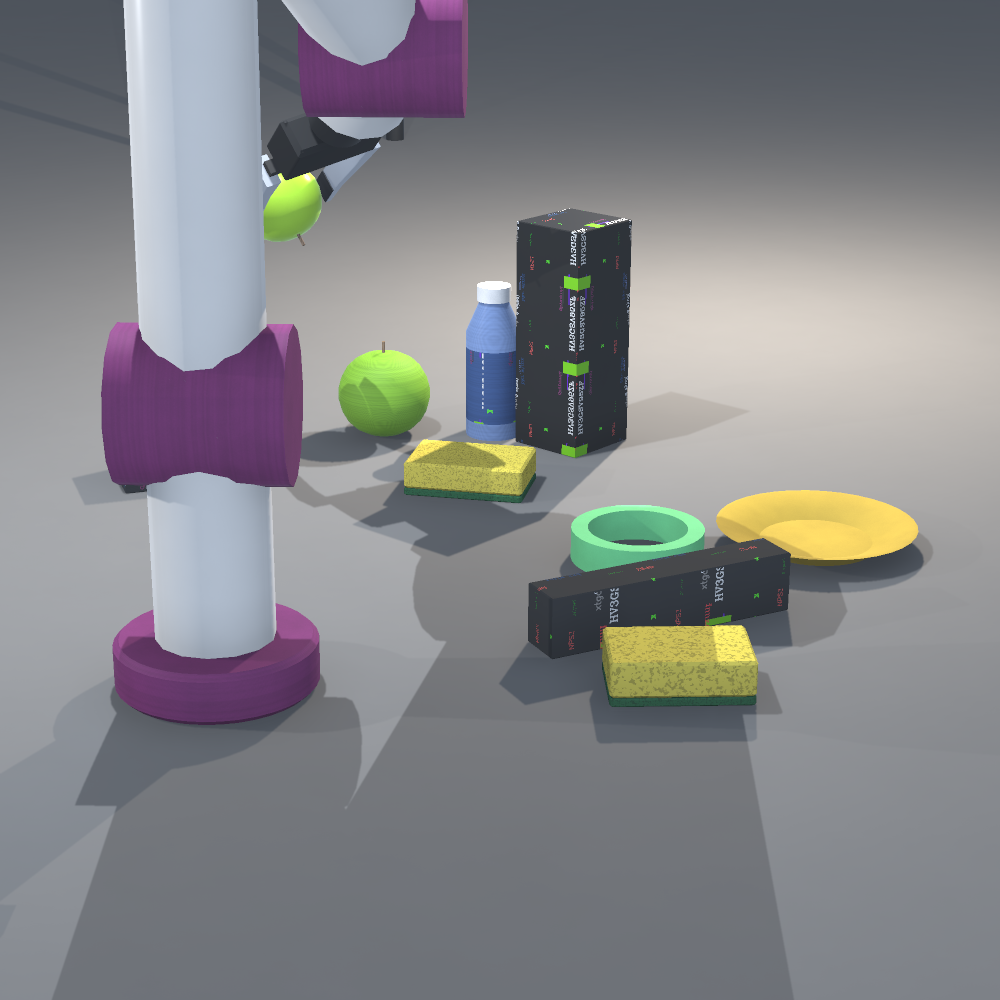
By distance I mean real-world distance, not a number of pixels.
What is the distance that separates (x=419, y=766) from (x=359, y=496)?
0.490 m

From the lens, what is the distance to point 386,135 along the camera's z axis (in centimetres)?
327.6

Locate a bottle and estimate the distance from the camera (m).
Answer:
(491,365), 1.865 m

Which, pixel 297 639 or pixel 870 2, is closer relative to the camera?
pixel 297 639

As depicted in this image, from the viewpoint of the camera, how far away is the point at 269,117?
11.368 feet

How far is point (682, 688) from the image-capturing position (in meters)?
1.371

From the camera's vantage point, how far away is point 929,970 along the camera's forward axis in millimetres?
1083

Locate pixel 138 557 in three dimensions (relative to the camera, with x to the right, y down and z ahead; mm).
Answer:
(-274, 44, 1620)

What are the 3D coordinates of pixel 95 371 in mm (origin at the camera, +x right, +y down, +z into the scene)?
(-396, -126, 2089)

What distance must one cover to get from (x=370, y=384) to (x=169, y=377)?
1.874 ft

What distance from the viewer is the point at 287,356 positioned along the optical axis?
1307mm

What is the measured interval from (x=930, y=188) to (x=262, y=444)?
6.058ft

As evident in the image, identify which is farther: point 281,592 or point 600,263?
point 600,263

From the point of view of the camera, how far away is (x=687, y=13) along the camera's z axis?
476.5 cm

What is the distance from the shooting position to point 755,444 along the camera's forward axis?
1.883 meters

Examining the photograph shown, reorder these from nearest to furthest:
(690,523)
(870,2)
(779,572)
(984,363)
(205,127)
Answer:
(205,127)
(779,572)
(690,523)
(984,363)
(870,2)

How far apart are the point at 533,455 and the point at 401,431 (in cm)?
16.2

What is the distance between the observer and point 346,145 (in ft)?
5.192
